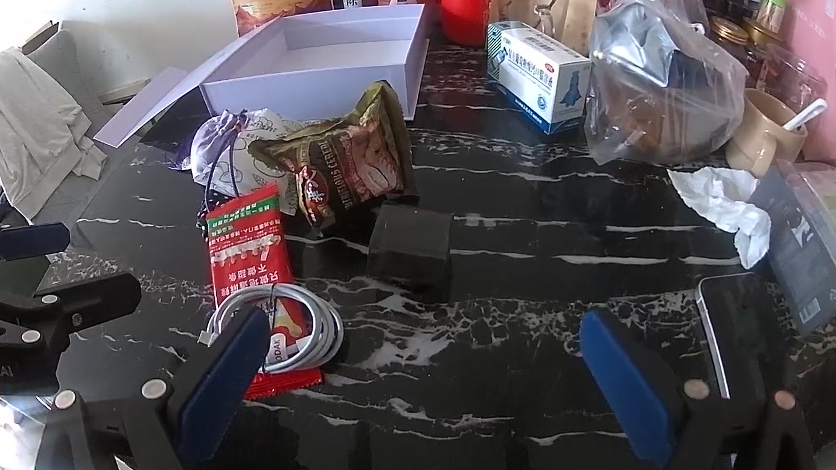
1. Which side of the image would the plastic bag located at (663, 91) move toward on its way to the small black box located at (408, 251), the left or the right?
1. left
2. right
1. left
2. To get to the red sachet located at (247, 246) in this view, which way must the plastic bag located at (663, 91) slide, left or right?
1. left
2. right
1. left
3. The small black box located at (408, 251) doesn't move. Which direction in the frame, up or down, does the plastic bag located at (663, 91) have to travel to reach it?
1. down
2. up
1. down
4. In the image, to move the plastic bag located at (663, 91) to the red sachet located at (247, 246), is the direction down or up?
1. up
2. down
2. down
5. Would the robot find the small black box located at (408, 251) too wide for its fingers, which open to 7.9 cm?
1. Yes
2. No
2. No
